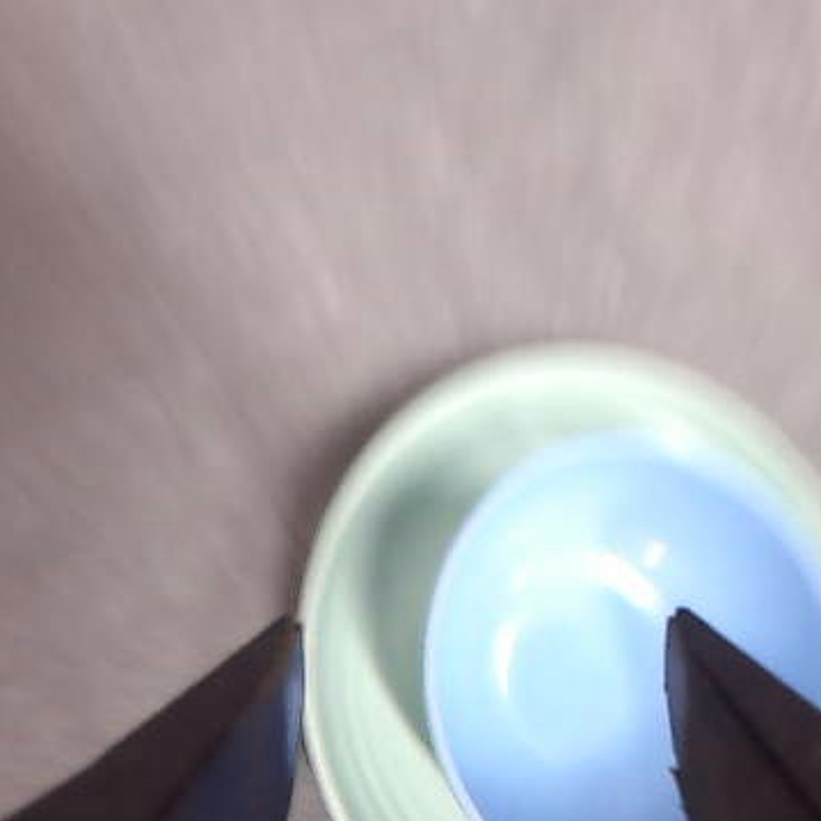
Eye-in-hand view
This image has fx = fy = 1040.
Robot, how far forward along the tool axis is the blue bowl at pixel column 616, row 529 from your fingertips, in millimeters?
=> 234 millimeters.
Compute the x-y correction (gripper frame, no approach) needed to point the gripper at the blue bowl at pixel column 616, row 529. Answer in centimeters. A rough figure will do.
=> Right: 5 centimeters, then down: 11 centimeters.
